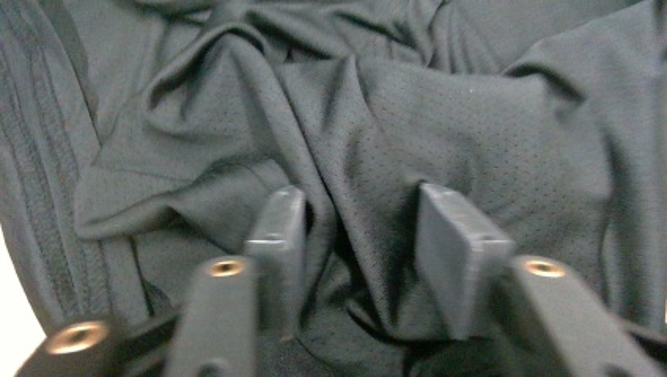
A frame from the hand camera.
Prompt: Which of the two, the surface at [310, 124] or the surface at [471, 44], is further from the camera?
Response: I'd go with the surface at [471, 44].

Prompt: Please tell me the depth of the shirt at pixel [439, 124] as seen from the camera. Answer in inches.
Response: Roughly 4.0 inches from the viewpoint.

Prompt: How far does the surface at [310, 124] sit from the shirt at pixel [439, 124], in inches?
Response: Best guess: 1.5 inches.

Prompt: From the viewpoint of this shot, is the surface at [392, 280] under 9.3 inches away?
Response: Yep

Prompt: Can you tell me which is farther away, the surface at [452, 38] or the surface at [194, 214]?
Response: The surface at [452, 38] is the farther one.

Prompt: Where along the depth axis is the surface at [172, 106], counting from the camera, in inches?
Response: Approximately 5.0 inches.

Prompt: what is distance of the surface at [623, 115] to the camera
Answer in inches.
Response: The surface at [623, 115] sits about 4.7 inches away.

